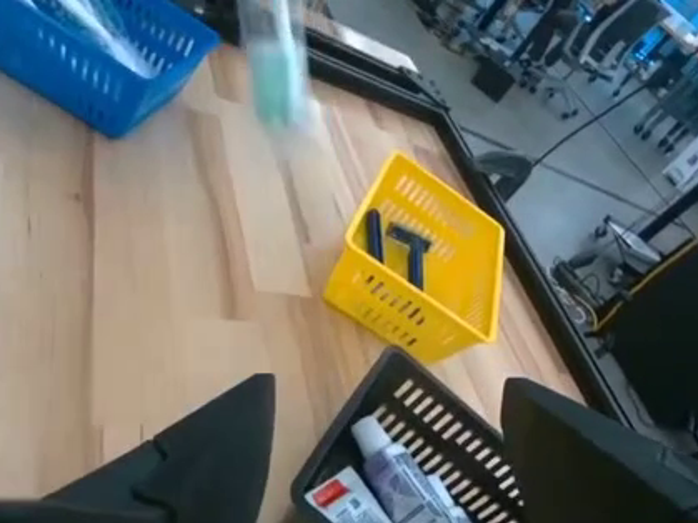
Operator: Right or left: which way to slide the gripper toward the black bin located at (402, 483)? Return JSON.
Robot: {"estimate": "right"}
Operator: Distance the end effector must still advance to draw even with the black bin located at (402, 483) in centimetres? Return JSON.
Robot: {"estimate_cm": 12.8}
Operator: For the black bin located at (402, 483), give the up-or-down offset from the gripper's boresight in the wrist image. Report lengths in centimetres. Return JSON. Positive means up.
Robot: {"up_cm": -12.6}
